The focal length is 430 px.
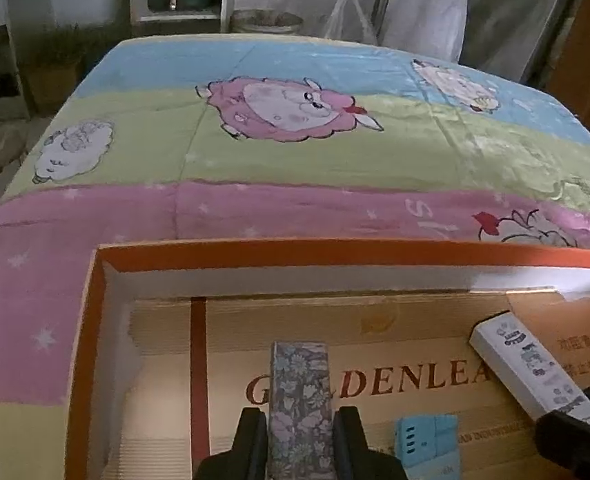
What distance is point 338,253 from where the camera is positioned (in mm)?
164

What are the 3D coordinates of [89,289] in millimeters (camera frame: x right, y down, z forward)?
(-70, 15, 132)

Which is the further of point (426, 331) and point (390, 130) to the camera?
point (390, 130)

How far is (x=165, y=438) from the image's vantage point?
12.6 centimetres

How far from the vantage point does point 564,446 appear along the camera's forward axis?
0.11 meters

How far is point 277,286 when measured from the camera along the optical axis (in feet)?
0.56

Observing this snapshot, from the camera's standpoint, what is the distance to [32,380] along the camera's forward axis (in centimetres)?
13.5

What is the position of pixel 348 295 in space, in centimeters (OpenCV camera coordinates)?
(2.3, 2.3, 17.9)

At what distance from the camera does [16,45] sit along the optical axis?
1.27 m

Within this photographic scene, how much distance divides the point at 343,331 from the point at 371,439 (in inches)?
1.83

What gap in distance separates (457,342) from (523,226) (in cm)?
11.5

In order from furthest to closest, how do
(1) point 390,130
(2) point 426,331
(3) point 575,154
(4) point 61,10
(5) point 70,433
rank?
(4) point 61,10
(3) point 575,154
(1) point 390,130
(2) point 426,331
(5) point 70,433

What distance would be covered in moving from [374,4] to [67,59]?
126.8 cm

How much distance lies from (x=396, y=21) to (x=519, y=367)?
134.7 centimetres

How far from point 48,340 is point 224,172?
132mm

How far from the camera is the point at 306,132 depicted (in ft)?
0.91

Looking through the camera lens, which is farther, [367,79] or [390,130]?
[367,79]

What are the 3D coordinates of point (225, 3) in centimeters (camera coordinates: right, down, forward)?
(-23.7, -82.7, 129.3)

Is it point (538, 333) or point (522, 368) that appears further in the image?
point (538, 333)

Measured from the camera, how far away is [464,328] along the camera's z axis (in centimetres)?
17.4

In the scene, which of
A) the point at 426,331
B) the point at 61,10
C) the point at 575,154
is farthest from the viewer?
the point at 61,10

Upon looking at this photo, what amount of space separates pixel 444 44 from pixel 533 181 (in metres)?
1.08

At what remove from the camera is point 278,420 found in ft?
0.39
